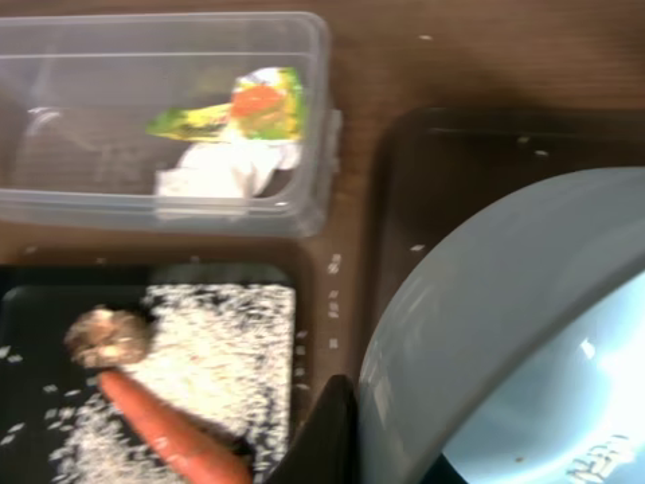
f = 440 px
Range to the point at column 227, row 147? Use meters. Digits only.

0.341

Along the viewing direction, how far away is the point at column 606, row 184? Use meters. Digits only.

0.070

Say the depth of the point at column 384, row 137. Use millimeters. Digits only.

344

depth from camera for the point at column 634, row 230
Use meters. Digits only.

0.055

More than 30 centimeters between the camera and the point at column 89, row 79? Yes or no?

Yes

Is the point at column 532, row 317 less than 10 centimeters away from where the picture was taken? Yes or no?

Yes

